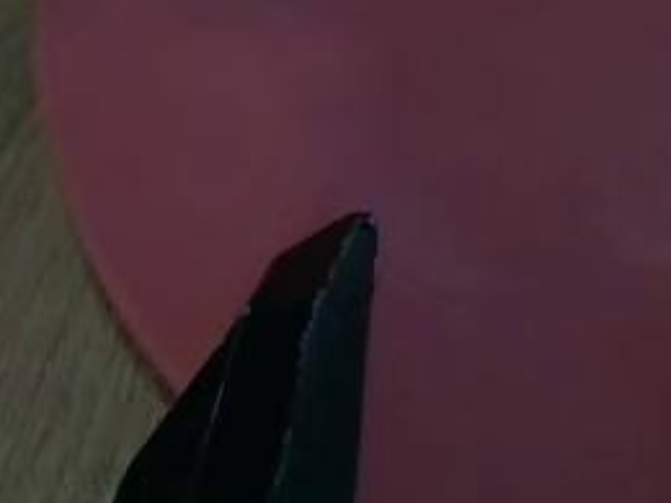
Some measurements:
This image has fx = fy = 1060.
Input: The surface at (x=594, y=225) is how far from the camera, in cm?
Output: 12.0 centimeters
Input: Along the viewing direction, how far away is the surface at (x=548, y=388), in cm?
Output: 10.8 centimeters
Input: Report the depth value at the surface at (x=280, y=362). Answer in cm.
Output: 8.3 centimeters
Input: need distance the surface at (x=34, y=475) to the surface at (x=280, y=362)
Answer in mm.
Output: 58 millimeters
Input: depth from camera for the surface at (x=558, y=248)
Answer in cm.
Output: 11.9 centimeters
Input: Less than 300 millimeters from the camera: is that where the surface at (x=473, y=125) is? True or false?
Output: true
